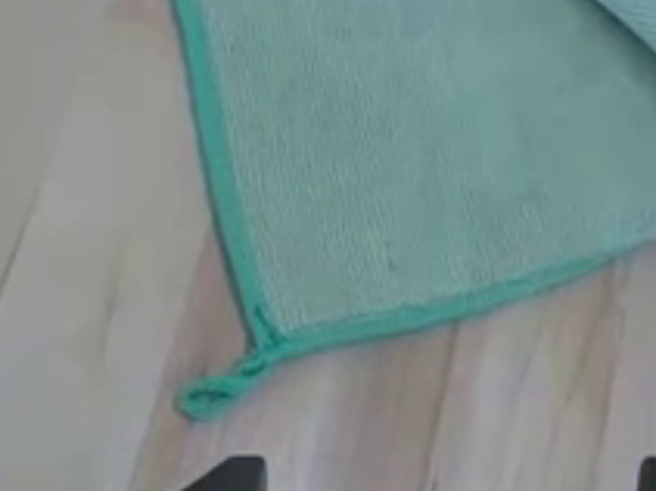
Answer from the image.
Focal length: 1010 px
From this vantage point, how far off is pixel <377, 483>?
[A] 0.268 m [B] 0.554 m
A
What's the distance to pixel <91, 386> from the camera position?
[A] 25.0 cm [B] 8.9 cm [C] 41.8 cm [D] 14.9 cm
A
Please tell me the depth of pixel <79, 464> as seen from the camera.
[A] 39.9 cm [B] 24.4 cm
B
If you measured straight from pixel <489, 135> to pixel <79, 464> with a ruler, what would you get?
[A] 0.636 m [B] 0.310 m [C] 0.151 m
C
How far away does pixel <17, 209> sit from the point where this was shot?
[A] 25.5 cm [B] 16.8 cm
A
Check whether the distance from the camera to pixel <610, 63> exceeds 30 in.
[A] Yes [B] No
B
